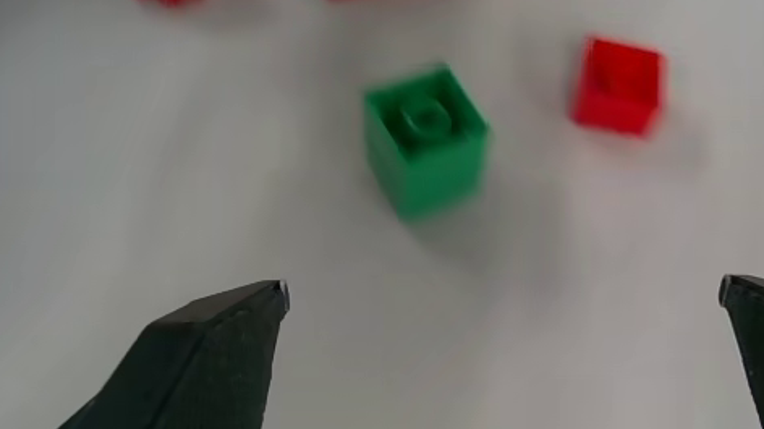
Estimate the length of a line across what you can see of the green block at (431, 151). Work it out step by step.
Physical size ≈ 4.7 cm
Opposite edges: (404, 81), (451, 203)
Size in the image = √((451 − 404)² + (203 − 81)²) = 131 px
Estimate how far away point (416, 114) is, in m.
0.209
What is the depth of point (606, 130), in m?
0.258
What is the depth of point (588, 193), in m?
0.244
